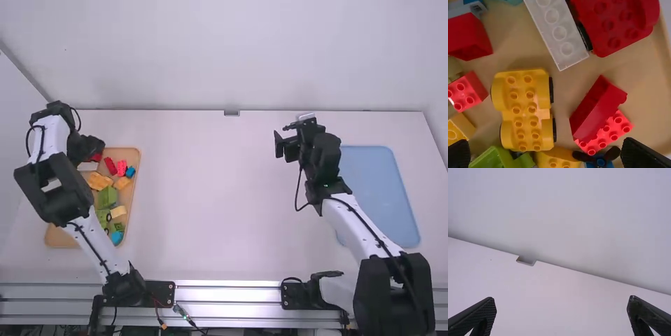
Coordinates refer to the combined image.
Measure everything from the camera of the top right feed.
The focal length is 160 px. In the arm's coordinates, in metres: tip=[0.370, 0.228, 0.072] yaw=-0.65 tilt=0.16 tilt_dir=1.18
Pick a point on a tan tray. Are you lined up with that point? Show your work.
Tan tray: pixel (643, 92)
Where the gripper would land: (548, 106)
Offset right in the picture: about 0.105 m
Offset up in the picture: about 0.006 m
Picture right, in the arm's axes = (cos(yaw), sin(yaw)) = (cos(-0.65), sin(-0.65)) = (0.796, -0.605)
Picture up, in the arm's axes = (-sin(yaw), cos(yaw)) = (0.605, 0.796)
Move = offset right * picture right + offset up * picture up = 0.105 * (0.796, -0.605) + 0.006 * (0.605, 0.796) = (0.087, -0.059) m
Goal = tip + move = (0.370, 0.228) + (0.087, -0.059) = (0.457, 0.169) m
Length of the move = sqrt(0.087^2 + (-0.059)^2) = 0.105 m
Lined up (within 0.02 m)? 0.105 >= 0.02, so no
